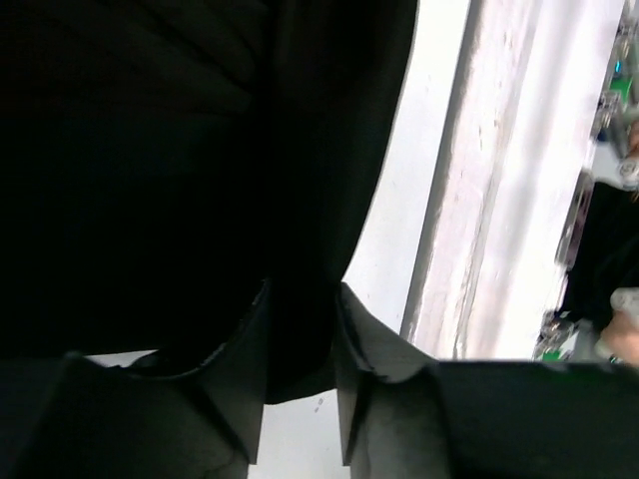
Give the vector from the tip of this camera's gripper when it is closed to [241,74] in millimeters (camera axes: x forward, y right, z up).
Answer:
(6, -25, 85)

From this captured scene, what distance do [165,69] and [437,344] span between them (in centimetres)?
30.5

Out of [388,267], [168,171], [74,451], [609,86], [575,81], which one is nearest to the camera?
[74,451]

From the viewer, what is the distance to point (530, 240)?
529 mm

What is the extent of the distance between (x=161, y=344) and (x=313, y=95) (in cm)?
11.8

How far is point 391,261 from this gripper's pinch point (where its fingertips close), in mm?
131

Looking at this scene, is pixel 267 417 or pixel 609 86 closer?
pixel 267 417

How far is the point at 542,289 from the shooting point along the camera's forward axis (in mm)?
642

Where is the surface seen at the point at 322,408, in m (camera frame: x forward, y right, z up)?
(0.246, 0.003, -0.105)

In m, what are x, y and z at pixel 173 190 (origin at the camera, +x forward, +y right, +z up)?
(0.143, -0.053, 0.019)

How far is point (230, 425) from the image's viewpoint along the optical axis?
77 mm

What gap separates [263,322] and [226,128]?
0.082 m

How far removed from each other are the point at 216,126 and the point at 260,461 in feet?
0.582

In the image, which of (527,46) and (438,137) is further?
(527,46)

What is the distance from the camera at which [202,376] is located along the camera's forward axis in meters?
0.062

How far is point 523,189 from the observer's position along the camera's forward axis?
0.455 meters

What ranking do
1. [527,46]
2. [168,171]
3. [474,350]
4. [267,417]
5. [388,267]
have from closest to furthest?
[168,171], [267,417], [388,267], [527,46], [474,350]

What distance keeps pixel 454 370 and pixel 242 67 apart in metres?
0.152

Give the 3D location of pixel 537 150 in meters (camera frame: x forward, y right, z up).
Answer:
(0.464, 0.263, 0.110)

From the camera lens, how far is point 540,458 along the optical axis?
0.093ft

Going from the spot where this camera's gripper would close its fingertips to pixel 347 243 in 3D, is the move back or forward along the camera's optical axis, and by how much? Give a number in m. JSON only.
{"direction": "forward", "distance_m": 0.024}

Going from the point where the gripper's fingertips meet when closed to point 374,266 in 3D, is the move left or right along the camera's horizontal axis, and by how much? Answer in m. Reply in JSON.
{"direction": "right", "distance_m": 0.043}

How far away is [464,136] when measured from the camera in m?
0.300

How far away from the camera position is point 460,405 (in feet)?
0.101

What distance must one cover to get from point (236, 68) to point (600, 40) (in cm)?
66.1

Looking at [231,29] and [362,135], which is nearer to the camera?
[231,29]

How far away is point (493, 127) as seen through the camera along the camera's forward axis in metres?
0.336
